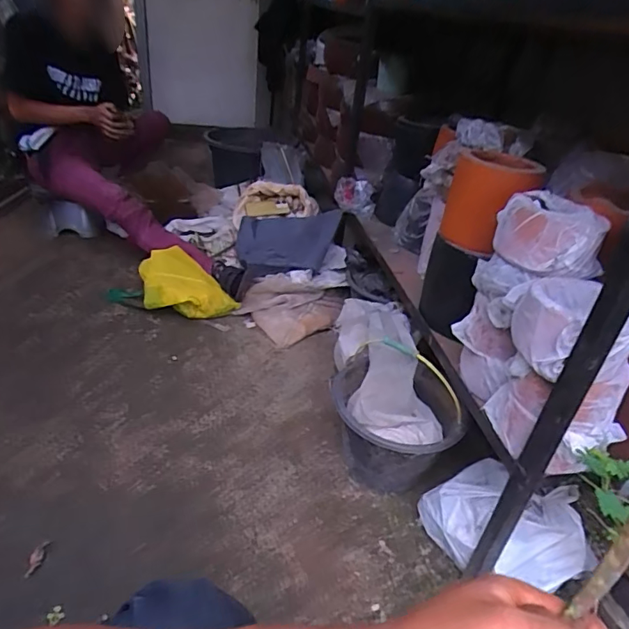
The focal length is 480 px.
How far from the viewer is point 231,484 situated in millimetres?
1037

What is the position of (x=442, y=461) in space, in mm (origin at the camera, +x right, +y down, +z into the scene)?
(277, 317, 1044)

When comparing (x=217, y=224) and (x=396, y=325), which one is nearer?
(x=396, y=325)

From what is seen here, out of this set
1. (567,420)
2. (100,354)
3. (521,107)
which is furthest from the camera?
(100,354)

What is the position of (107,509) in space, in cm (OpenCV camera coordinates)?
(-41.3, 38.9, 96.2)

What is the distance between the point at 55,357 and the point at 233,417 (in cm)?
60.0

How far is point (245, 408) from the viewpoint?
1237mm

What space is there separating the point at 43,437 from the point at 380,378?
2.554 feet

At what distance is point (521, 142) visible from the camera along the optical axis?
1070mm

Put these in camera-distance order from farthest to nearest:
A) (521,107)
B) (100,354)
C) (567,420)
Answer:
(100,354)
(521,107)
(567,420)

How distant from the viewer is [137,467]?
1.045m

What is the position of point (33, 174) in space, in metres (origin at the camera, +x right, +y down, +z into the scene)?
(-1.190, -0.595, 2.048)

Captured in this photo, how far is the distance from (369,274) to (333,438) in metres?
0.511

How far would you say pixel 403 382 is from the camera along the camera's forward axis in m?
1.046

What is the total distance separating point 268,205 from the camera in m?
1.891

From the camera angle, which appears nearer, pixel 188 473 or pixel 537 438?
pixel 537 438

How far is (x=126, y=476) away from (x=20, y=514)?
200 mm

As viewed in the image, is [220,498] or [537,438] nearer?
[537,438]

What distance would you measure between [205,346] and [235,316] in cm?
17.7

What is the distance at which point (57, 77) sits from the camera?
1709mm

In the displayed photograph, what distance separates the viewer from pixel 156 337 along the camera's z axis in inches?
56.52

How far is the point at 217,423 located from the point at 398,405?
1.437ft

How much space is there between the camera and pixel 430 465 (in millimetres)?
1051
